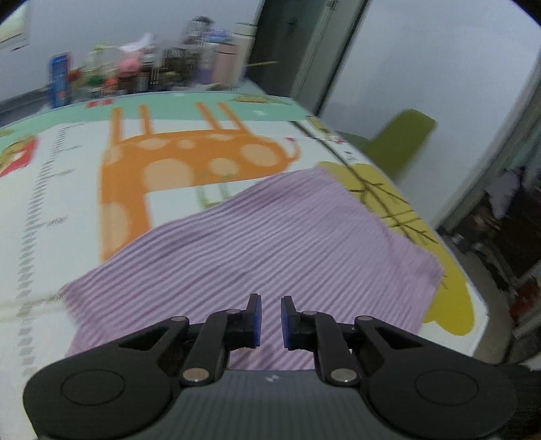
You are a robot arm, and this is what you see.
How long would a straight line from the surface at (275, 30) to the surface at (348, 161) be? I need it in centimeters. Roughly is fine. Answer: 248 centimeters.
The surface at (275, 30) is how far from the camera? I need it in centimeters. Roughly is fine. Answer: 200 centimeters.
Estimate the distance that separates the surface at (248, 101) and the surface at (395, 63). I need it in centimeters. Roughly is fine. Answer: 134 centimeters.
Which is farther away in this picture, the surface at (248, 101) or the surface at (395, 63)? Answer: The surface at (395, 63).
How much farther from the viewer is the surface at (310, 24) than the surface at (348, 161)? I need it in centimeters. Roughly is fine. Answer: 95 centimeters.
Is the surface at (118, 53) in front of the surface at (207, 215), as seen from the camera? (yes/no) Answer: No.
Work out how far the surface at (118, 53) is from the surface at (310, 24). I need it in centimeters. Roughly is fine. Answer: 173 centimeters.
